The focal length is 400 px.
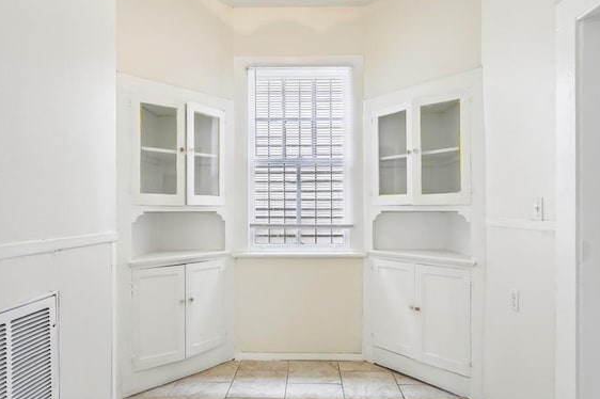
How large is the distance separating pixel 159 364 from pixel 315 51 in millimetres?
2757

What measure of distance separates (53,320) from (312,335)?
2.26 m

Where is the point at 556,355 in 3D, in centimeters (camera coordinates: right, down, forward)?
(116, 70, 177)

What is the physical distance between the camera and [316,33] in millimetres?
3439

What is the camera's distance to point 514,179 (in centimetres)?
222

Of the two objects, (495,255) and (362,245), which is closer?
(495,255)

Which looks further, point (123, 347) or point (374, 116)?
point (374, 116)

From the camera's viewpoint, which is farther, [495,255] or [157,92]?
[157,92]

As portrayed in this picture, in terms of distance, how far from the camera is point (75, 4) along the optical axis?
1.60 metres

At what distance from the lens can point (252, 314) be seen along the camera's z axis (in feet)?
11.0

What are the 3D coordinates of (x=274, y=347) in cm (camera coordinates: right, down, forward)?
(-21, 125, 332)

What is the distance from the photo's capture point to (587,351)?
5.30ft

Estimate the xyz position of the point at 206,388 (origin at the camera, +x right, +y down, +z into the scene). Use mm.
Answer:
(-659, 1339, 2779)

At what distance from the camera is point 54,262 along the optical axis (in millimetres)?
1455

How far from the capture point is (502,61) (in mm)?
2354

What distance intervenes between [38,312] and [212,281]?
1875 millimetres

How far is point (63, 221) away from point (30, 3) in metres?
0.75

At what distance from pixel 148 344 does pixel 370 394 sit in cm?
158

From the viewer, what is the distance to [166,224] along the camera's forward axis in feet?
11.1

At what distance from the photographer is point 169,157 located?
3019mm

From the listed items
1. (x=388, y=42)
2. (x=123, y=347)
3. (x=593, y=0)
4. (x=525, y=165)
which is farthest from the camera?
(x=388, y=42)

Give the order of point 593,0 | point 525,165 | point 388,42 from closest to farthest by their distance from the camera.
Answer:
point 593,0 < point 525,165 < point 388,42

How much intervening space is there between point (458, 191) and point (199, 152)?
1975 millimetres
